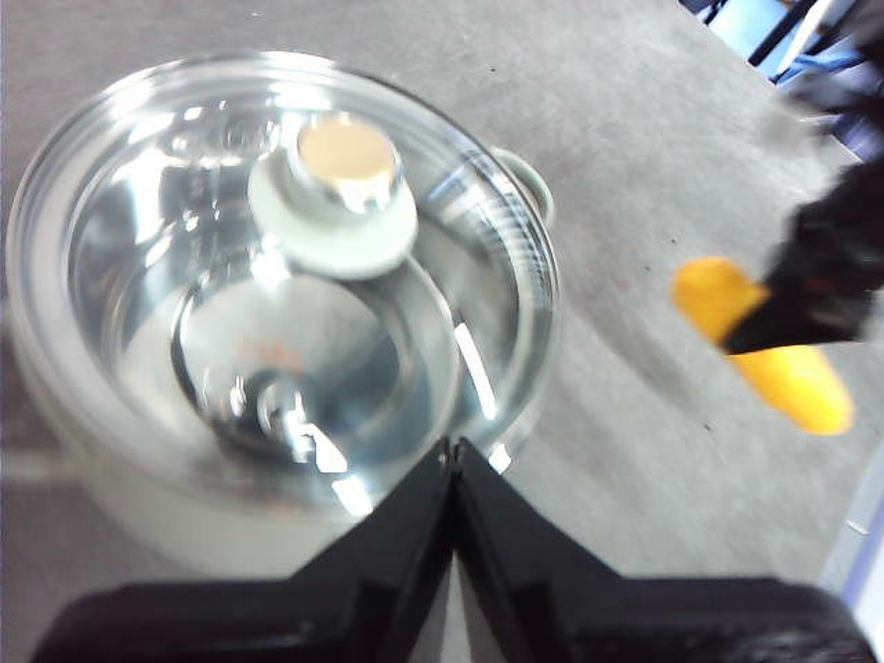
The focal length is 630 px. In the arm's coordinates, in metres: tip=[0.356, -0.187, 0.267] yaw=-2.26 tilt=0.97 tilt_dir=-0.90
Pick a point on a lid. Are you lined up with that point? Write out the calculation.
Lid: at (203, 328)
Where the gripper would land if lowered straight down: (320, 633)
Error right in the picture ≈ -0.084 m
Error up in the picture ≈ 0.140 m
Picture right, in the arm's axes = (cos(yaw), sin(yaw)) = (cos(-2.26), sin(-2.26)) = (-0.636, -0.772)
Picture up, in the arm's axes = (-sin(yaw), cos(yaw)) = (0.772, -0.636)
Move = error right × picture right + error up × picture up = -0.084 × (-0.636, -0.772) + 0.140 × (0.772, -0.636) = (0.162, -0.024) m
New position = tip + move = (0.356, -0.187) + (0.162, -0.024) = (0.518, -0.211) m
Length of the move = √(0.162² + (-0.024)²) = 0.164 m
Lined up (within 0.02 m)? 0.164 ≥ 0.02, so no
